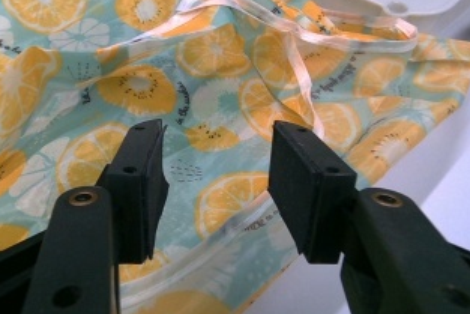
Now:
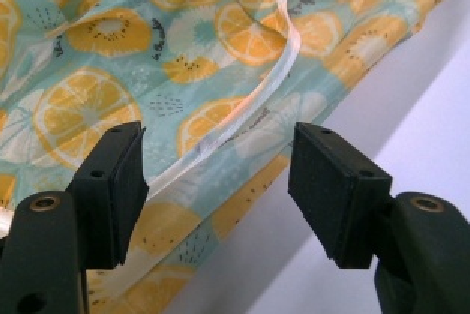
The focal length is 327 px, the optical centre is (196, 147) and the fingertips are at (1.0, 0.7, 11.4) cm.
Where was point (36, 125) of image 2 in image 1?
[59, 177]
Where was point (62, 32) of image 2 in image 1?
[93, 82]
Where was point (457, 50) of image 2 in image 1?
[463, 152]
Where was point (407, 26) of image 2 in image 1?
[425, 133]
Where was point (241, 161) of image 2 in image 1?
[273, 253]
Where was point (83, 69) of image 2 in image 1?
[111, 124]
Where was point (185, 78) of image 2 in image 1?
[206, 146]
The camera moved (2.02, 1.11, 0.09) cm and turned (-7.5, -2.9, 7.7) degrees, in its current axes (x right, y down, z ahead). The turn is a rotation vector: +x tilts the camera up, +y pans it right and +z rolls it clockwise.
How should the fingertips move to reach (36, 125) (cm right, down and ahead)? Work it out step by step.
Same point in image 1: (59, 177)
Lens distortion: small
With the camera's turn undone = (59, 177) rotated by (7.5, 2.9, -7.7) degrees = (81, 151)
Disparity in x = 81 - 36 = 45 px
Pixels from centre = 81 - 196 = -115 px
Depth = (focal length * move right - pixels from centre * move ahead) / disparity = (327 * 2.02 - (-115) * 0.09) / 45 = (660.54 - (-10.35)) / 45 = 670.89 / 45 = 14.9 cm
Right of the camera = (x - centre x) * depth / focal length = (36 - 196) * 14.9 / 327 = -7.3 cm
Down from the camera = (y - centre y) * depth / focal length = (125 - 147) * 14.9 / 327 = -1.0 cm
From the fingertips = (right, down, depth) - fingertips = (-7.3, -1.0, 14.9) - (1.0, 0.7, 11.4) = (-8.3, -1.7, 3.5) cm
Would closing now pinch that exact spot? no
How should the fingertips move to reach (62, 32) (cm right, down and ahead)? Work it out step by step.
Same point in image 1: (93, 82)
Lens distortion: small
With the camera's turn undone = (93, 82) rotated by (7.5, 2.9, -7.7) degrees = (97, 51)
Disparity in x = 97 - 62 = 35 px
Pixels from centre = 97 - 196 = -99 px
Depth = (focal length * move right - pixels from centre * move ahead) / disparity = (327 * 2.02 - (-99) * 0.09) / 35 = (660.54 - (-8.91)) / 35 = 669.45 / 35 = 19.1 cm
Right of the camera = (x - centre x) * depth / focal length = (62 - 196) * 19.1 / 327 = -7.8 cm
Down from the camera = (y - centre y) * depth / focal length = (32 - 147) * 19.1 / 327 = -6.7 cm
From the fingertips = (right, down, depth) - fingertips = (-7.8, -6.7, 19.1) - (1.0, 0.7, 11.4) = (-8.8, -7.4, 7.7) cm
Would closing now pinch that exact spot? no
